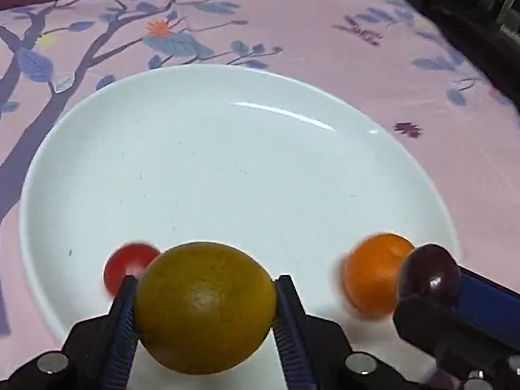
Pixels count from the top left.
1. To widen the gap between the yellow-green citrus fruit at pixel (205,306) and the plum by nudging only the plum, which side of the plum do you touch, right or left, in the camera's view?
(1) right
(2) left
(2) left
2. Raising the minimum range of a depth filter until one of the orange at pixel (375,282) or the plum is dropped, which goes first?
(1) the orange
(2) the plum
(2) the plum
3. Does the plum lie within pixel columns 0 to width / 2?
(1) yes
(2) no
(2) no
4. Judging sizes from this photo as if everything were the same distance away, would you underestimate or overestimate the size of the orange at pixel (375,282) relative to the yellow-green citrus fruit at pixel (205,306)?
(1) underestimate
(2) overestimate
(1) underestimate
